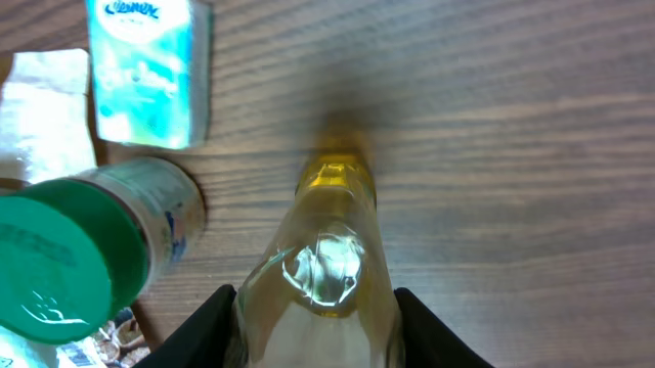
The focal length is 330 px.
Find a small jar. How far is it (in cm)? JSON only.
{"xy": [98, 226], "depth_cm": 12.8}
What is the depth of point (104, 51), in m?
0.160
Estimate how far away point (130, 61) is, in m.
0.160
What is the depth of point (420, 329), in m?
0.069
